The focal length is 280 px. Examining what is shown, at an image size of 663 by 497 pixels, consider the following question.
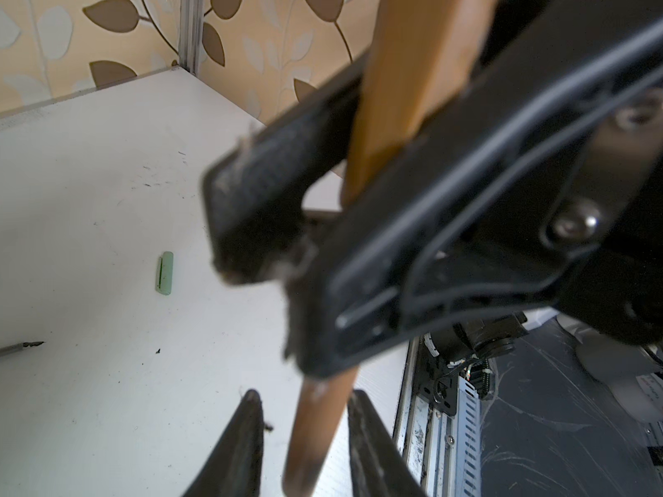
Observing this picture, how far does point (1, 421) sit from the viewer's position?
0.705 ft

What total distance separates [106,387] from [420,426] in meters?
0.381

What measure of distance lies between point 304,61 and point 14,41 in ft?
1.551

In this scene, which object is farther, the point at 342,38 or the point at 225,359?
the point at 342,38

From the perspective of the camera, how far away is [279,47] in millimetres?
594

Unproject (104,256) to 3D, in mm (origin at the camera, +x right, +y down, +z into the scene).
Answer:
(-288, 9, 325)

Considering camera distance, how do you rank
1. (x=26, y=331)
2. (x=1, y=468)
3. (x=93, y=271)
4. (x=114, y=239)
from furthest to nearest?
1. (x=114, y=239)
2. (x=93, y=271)
3. (x=26, y=331)
4. (x=1, y=468)

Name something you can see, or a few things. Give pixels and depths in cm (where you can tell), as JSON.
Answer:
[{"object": "small green cap", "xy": [163, 274], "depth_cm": 34.0}, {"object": "brown pen", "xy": [395, 98]}]

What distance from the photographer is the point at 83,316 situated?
0.924 ft

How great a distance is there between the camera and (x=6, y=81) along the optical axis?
36.7cm

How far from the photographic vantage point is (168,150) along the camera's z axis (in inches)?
18.35

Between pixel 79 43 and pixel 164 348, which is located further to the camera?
pixel 79 43

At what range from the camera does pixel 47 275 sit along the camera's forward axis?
0.287 meters

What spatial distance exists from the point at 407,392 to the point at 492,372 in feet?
0.613

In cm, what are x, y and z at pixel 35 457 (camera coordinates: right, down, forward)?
(-25.4, 16.8, 21.4)

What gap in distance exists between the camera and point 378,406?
0.379 metres

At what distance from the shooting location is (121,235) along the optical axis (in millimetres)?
349

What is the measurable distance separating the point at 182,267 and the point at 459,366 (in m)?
0.443
